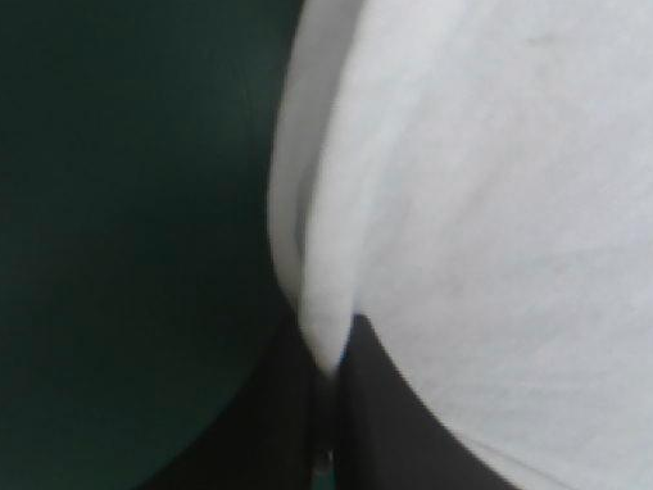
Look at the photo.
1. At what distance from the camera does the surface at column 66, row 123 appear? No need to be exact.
11cm.
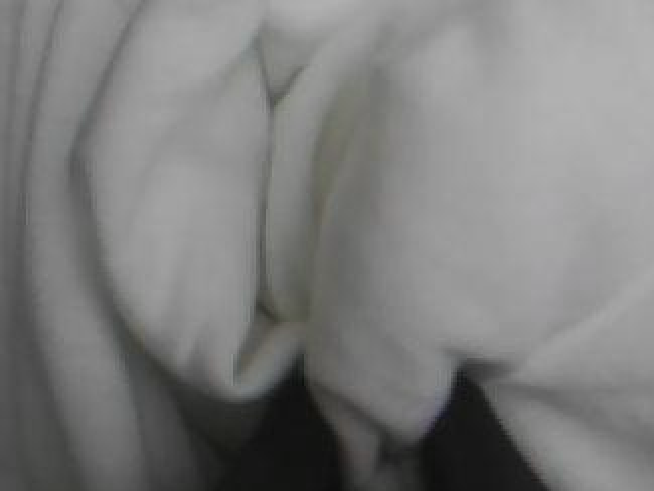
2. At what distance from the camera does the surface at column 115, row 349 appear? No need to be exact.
12cm.
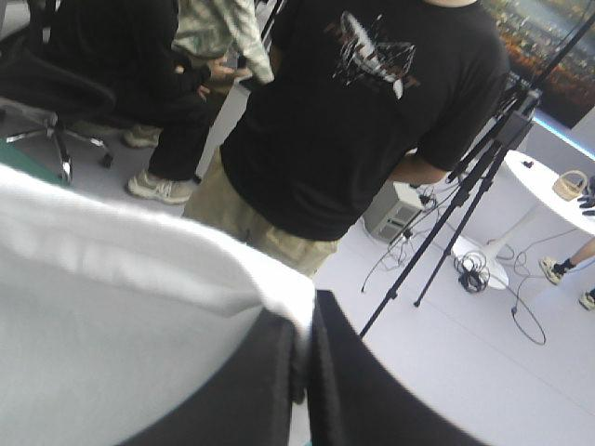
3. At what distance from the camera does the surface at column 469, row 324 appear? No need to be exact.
240cm.
